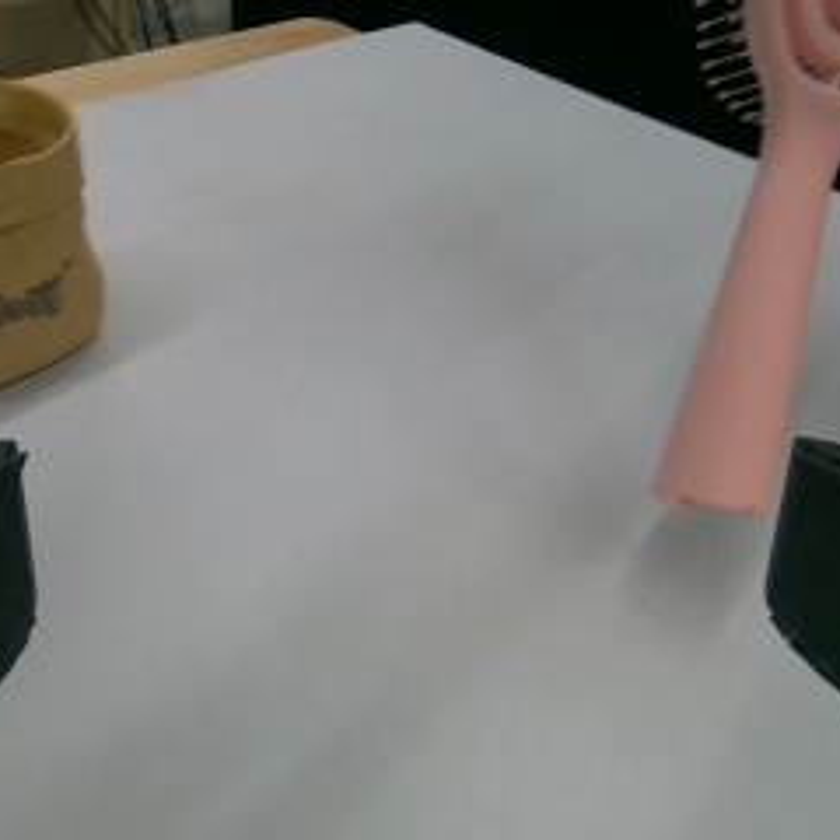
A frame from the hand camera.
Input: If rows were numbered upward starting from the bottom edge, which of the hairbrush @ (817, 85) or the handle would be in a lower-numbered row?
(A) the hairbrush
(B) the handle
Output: B
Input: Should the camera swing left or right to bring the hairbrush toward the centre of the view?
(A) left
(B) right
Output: B
